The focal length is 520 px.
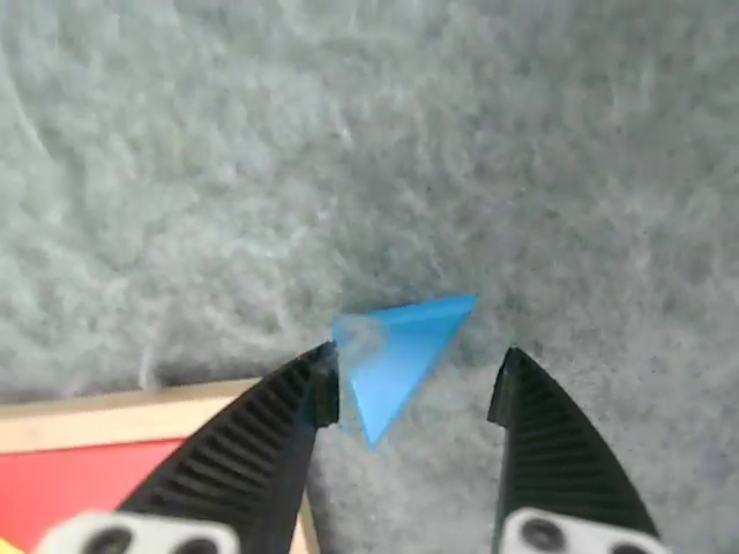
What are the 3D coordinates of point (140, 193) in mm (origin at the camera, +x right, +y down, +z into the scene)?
(-54, -19, 127)

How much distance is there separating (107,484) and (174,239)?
6.7 cm

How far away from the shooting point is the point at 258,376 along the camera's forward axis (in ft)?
0.453

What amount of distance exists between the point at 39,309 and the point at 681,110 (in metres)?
0.161

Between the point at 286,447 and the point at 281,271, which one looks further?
the point at 281,271

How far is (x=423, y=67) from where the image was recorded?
0.114 metres

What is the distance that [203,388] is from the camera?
133 mm

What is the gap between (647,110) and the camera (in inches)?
4.41

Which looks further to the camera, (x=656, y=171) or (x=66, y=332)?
(x=66, y=332)

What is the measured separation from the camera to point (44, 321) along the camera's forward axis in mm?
139

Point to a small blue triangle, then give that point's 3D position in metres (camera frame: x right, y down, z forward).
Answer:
(400, 346), at (0.008, 0.017, 0.118)

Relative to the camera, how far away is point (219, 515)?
7.9 cm

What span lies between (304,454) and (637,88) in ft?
0.338

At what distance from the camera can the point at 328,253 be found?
0.416 ft

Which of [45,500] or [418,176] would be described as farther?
[45,500]

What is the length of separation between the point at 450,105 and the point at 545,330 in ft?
0.190

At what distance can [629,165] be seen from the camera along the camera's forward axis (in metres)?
0.115

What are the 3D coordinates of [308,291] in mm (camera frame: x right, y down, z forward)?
(-13, 5, 130)
